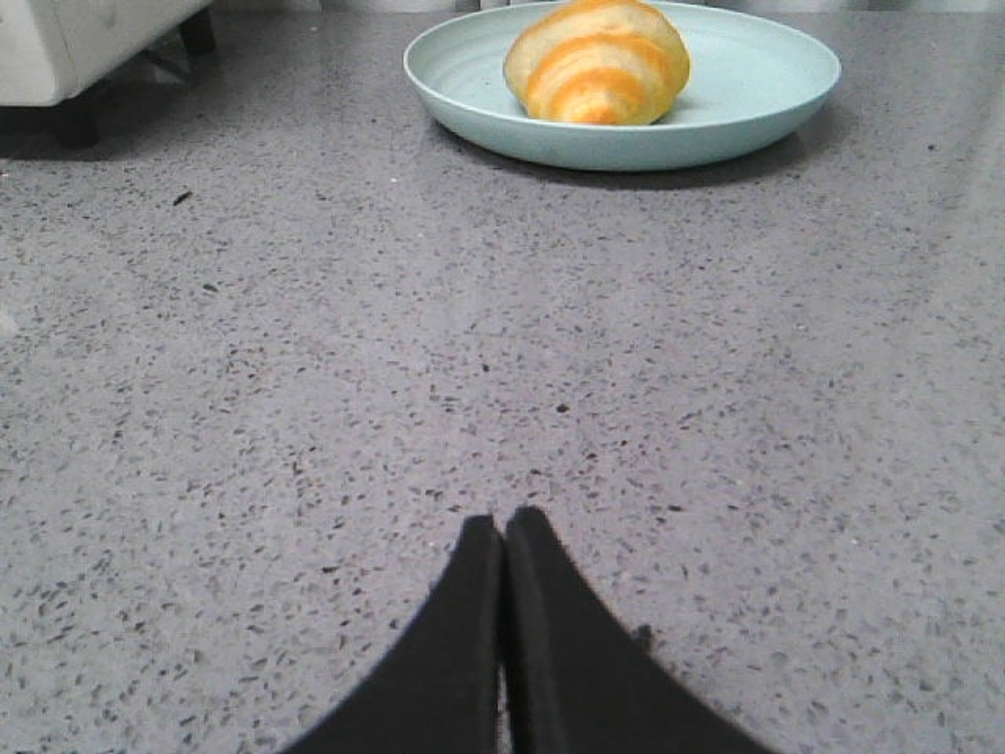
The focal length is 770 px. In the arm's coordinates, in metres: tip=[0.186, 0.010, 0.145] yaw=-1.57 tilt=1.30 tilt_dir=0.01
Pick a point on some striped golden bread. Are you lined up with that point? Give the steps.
Striped golden bread: pixel (597, 60)
Where the gripper would land, going straight down: (520, 715)
Gap right in the picture ≈ 0.042 m
Gap up in the picture ≈ 0.259 m
Picture right, in the arm's axes = (cos(yaw), sin(yaw)) = (cos(-1.57), sin(-1.57)) = (0.001, -1.000)
Picture up, in the arm's axes = (-sin(yaw), cos(yaw)) = (1.000, 0.001)
Move = gap right · picture right + gap up · picture up = 0.042 · (0.001, -1.000) + 0.259 · (1.000, 0.001) = (0.259, -0.042) m
Goal = tip + move = (0.186, 0.010) + (0.259, -0.042) = (0.445, -0.032) m
Distance to move = √(0.259² + (-0.042)²) = 0.262 m
Lined up (within 0.02 m)? 0.262 ≥ 0.02, so no
